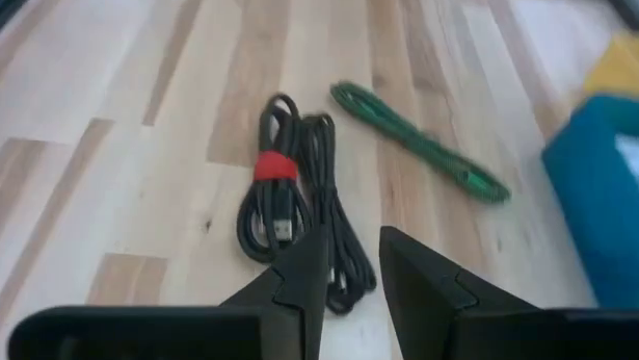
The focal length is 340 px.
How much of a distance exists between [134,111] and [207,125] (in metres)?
0.056

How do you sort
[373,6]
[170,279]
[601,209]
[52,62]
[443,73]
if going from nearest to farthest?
1. [170,279]
2. [601,209]
3. [52,62]
4. [443,73]
5. [373,6]

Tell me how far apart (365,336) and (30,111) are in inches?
11.08

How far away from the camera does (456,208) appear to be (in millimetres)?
267

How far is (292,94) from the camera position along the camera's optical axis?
301 millimetres

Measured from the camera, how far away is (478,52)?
1.279ft

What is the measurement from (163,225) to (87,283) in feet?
0.167

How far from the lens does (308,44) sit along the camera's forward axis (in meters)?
0.342

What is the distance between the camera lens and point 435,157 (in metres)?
0.278

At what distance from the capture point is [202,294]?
20.1cm

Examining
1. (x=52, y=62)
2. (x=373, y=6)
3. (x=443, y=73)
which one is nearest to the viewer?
(x=52, y=62)

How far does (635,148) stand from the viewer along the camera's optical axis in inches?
11.35

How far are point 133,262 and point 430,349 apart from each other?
19.1cm

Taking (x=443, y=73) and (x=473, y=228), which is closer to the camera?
(x=473, y=228)

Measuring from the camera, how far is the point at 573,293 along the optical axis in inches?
9.64

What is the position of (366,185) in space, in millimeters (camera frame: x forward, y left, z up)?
(263, -36, -4)

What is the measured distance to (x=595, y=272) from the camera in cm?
24.5

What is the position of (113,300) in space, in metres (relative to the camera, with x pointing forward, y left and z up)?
(0.191, 0.117, -0.068)

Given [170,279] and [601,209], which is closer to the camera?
[170,279]

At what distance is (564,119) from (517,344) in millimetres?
398

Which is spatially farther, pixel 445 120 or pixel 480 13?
pixel 480 13

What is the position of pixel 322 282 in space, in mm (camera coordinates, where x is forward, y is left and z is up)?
(82, -1, -25)

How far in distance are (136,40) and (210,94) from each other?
0.092 m
